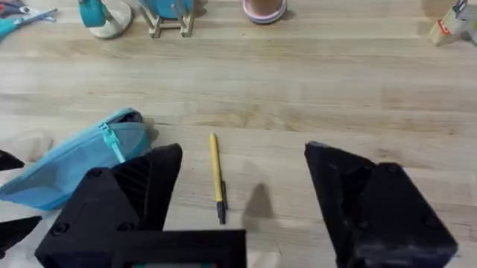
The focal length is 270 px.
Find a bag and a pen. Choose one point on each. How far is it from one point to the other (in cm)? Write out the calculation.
Bag: at (82, 161), depth ≈ 41.0 cm
Pen: at (217, 177), depth ≈ 42.6 cm
Difference across the image ≈ 20.3 cm
Depth difference = 42.6 - 41.0 = 1.6 cm
Total distance = √(difference across the image² + depth difference²) = √(20.3² + 1.6²) = 20.4 cm
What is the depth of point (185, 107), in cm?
49.0
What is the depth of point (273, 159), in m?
0.430
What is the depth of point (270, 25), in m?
0.523
